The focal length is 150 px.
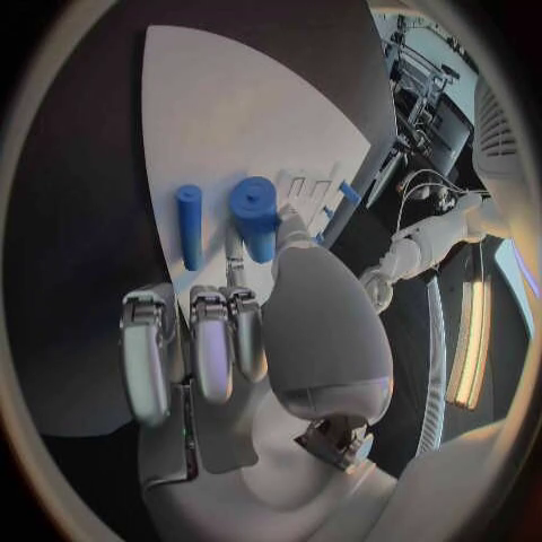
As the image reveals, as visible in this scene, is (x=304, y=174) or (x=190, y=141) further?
(x=304, y=174)

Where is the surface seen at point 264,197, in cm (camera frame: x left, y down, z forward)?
(0.1, -4.2, 10.4)

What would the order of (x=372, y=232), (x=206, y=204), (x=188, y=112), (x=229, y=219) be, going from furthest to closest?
(x=372, y=232), (x=229, y=219), (x=206, y=204), (x=188, y=112)

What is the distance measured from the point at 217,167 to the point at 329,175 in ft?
0.586

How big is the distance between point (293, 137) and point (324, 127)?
0.049m

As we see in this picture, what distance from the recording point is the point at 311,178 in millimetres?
140

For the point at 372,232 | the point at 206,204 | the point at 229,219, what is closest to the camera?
the point at 206,204

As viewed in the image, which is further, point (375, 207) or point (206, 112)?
point (375, 207)

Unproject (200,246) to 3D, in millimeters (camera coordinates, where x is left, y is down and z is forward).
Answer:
(44, -13, 94)

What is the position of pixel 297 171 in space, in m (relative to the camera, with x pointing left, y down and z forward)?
(-0.032, -0.083, 0.144)

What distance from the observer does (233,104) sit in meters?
0.065

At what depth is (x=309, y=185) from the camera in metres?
0.144

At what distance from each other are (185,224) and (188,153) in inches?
1.26

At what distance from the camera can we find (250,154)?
96mm

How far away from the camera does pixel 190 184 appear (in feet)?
0.249

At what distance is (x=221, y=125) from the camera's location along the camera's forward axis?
0.228ft

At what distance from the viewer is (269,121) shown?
0.087 meters

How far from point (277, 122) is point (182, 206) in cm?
8.2

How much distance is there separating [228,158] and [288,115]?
0.055 metres

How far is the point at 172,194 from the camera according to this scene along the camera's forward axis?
74mm

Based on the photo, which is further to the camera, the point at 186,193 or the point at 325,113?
the point at 325,113

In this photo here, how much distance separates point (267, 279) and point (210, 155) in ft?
0.752

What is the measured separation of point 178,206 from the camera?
0.071 m
